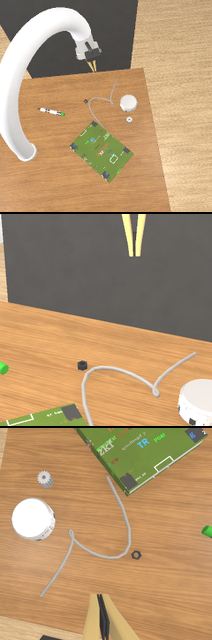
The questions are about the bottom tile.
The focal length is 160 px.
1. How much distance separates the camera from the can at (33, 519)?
~30.5 centimeters
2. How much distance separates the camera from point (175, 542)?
~34.4 centimeters
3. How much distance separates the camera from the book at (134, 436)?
~35.2 centimeters
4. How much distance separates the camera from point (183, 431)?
~35.6 centimeters
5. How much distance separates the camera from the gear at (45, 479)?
~33.2 centimeters
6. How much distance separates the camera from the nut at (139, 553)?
~32.9 centimeters
